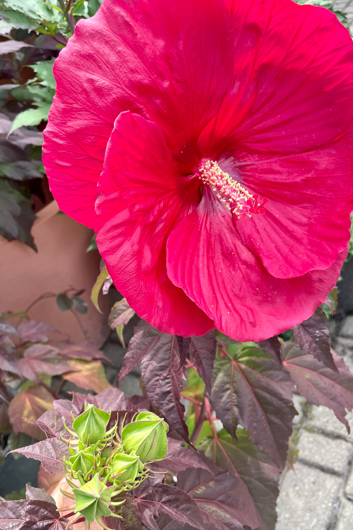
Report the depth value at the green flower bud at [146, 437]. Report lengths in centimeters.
31.5 centimetres
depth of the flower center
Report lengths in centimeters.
36.3 centimetres
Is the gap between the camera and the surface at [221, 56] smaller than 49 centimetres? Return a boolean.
true
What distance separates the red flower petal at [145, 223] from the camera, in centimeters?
32.6 centimetres
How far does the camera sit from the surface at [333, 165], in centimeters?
34.2 centimetres
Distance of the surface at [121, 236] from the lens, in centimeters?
30.8 centimetres
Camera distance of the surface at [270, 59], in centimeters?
32.4 centimetres
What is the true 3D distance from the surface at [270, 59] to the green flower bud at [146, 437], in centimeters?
22.7 centimetres
